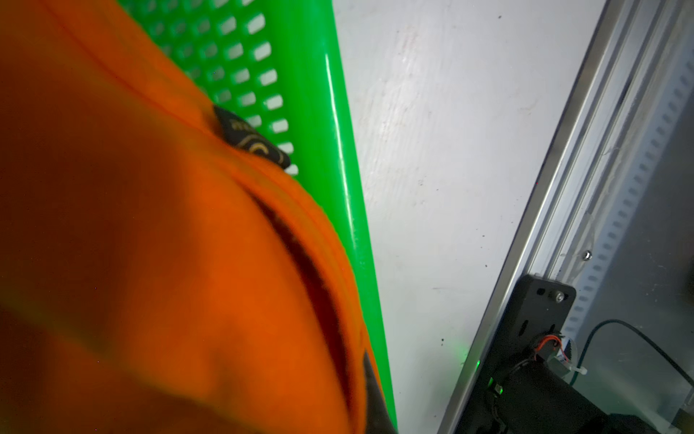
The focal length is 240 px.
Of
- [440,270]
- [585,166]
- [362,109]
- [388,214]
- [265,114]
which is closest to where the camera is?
[265,114]

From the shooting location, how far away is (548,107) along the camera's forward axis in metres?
0.18

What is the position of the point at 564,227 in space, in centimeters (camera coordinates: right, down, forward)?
(20.2, 1.2, 22.2)

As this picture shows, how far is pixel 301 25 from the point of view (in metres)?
0.08

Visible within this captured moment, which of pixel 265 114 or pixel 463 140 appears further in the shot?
pixel 463 140

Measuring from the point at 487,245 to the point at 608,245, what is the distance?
0.16m

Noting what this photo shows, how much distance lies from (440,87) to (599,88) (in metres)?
0.15

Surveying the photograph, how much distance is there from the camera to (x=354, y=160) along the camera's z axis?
0.309 ft

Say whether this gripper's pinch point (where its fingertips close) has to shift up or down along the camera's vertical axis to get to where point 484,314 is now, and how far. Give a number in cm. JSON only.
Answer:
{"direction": "down", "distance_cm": 3.6}

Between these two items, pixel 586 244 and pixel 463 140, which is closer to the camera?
pixel 463 140

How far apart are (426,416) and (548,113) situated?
10.36 inches

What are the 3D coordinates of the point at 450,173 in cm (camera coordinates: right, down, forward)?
(7.5, -2.6, 17.1)

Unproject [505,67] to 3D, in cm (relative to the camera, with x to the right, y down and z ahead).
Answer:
(11.0, -9.2, 16.5)

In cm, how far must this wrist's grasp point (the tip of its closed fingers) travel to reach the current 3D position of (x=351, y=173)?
6.5

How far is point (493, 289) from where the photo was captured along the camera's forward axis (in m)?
0.22

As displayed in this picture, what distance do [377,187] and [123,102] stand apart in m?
0.12

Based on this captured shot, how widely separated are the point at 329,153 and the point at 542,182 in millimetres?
204

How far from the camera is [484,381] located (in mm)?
228

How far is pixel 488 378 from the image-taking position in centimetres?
22.6

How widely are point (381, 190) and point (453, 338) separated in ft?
0.48

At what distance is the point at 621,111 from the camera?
210 millimetres

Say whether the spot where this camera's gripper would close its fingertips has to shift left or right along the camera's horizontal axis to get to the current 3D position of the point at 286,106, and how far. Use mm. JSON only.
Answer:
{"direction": "left", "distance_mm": 21}

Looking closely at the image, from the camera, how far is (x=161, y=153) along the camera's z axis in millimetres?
64

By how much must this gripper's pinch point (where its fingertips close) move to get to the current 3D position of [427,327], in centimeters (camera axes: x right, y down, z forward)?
(6.8, 3.7, 10.3)

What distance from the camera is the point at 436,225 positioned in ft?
0.58

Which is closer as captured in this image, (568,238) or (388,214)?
(388,214)

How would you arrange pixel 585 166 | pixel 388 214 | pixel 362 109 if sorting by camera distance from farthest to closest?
1. pixel 585 166
2. pixel 388 214
3. pixel 362 109
